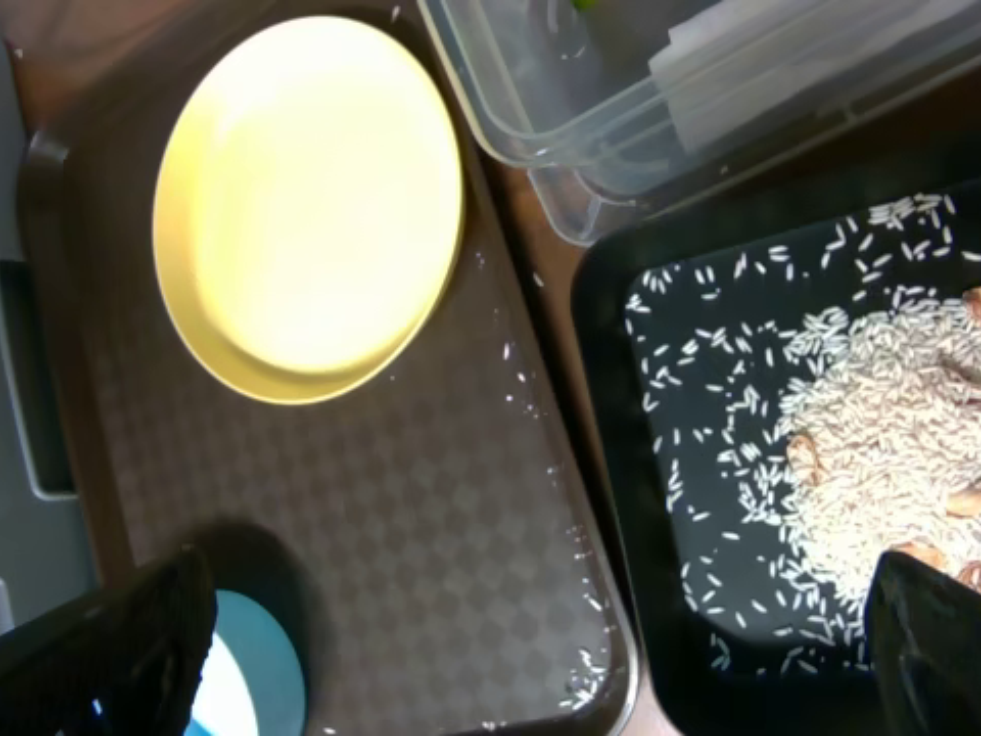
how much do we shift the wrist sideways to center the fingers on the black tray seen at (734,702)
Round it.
Right by 3in

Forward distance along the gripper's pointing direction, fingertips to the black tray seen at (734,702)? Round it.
4in

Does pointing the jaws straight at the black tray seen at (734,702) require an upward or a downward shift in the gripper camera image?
Down

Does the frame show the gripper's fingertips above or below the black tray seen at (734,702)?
Above

